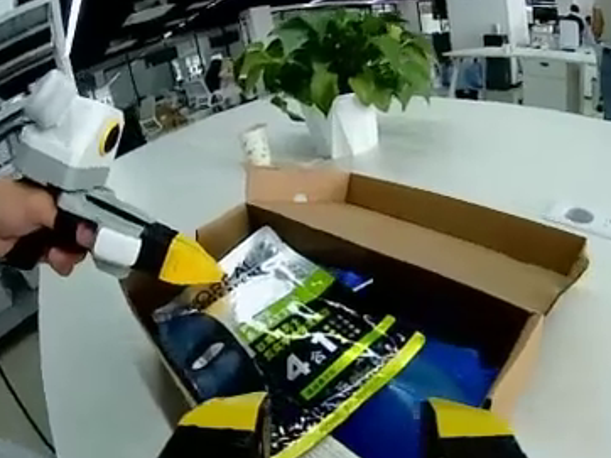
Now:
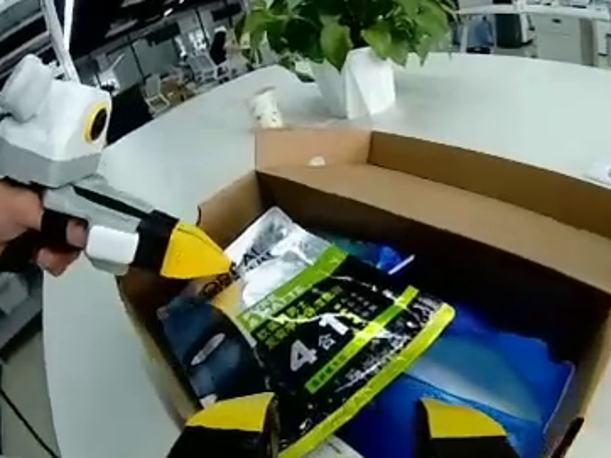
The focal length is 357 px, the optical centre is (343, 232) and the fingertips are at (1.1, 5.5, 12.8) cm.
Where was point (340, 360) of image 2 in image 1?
[330, 373]
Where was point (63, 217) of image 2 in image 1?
[74, 218]
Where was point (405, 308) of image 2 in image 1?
[384, 333]
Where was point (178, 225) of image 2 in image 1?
[177, 236]
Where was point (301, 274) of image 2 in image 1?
[291, 293]
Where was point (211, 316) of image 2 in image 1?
[208, 325]
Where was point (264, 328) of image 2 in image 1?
[261, 341]
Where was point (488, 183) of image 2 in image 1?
[445, 222]
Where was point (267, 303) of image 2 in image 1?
[263, 318]
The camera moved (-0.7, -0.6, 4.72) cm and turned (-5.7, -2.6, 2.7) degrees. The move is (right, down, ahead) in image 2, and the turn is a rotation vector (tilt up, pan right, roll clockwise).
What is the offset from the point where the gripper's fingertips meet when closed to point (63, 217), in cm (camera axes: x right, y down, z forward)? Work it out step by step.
In image 1: (74, 218)
Lens distortion: too large to triangulate
Depth by eye ≈ 16.4 cm
Right of the camera ≈ -16.6 cm
Down from the camera ≈ -0.9 cm
From the fingertips = (right, down, depth) - fingertips = (-16.6, -0.9, 16.4) - (1.1, 5.5, 12.8) = (-17.7, -6.4, 3.6) cm
Would the fingertips close on that exact spot? no
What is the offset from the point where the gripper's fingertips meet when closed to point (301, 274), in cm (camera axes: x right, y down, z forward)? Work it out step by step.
In image 1: (291, 293)
Lens distortion: too large to triangulate
Depth by eye ≈ 20.3 cm
Right of the camera = (x - centre x) · depth / focal length = (301 - 343) · 20.3 / 357 = -2.4 cm
Down from the camera = (y - centre y) · depth / focal length = (274 - 232) · 20.3 / 357 = 2.4 cm
From the fingertips = (right, down, depth) - fingertips = (-2.4, 2.4, 20.3) - (1.1, 5.5, 12.8) = (-3.5, -3.1, 7.5) cm
Would the fingertips close on that exact spot? no
